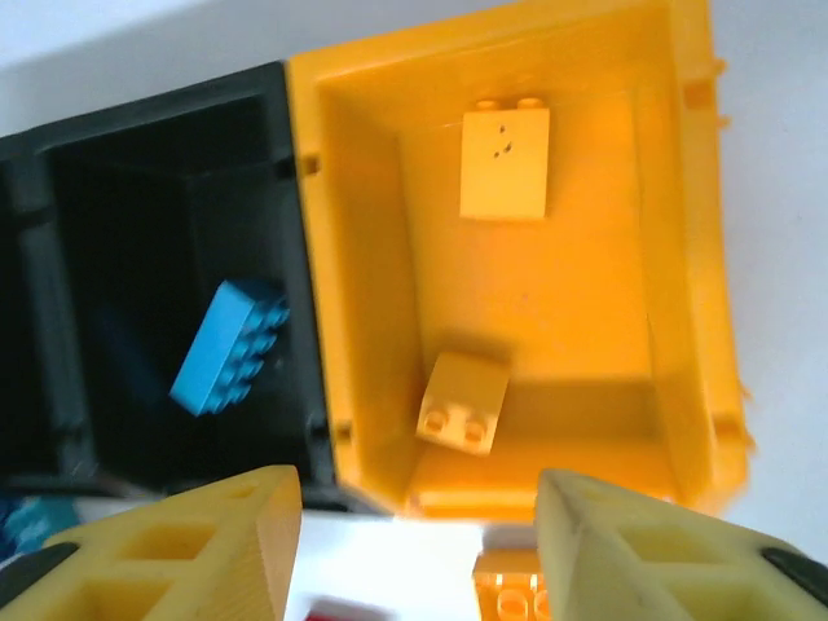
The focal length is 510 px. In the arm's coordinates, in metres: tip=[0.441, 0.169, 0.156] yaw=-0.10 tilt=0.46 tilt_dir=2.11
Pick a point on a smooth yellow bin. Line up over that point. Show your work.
Smooth yellow bin: at (692, 259)
Spot straight below the gripper: (507, 356)
Offset right in the image ≈ 0.057 m
Offset up in the image ≈ 0.043 m
Image right, in the arm's axes = (cos(yaw), sin(yaw)) = (cos(-0.10), sin(-0.10)) = (0.995, -0.100)
Image up, in the arm's axes = (-sin(yaw), cos(yaw)) = (0.100, 0.995)
Move = offset right · image right + offset up · image up = 0.057 · (0.995, -0.100) + 0.043 · (0.100, 0.995) = (0.061, 0.037) m
Goal = tip + move = (0.441, 0.169) + (0.061, 0.037) = (0.502, 0.206) m
Distance to move = √(0.061² + 0.037²) = 0.071 m
Lined up to begin with (within 0.02 m)? 0.071 ≥ 0.02, so no
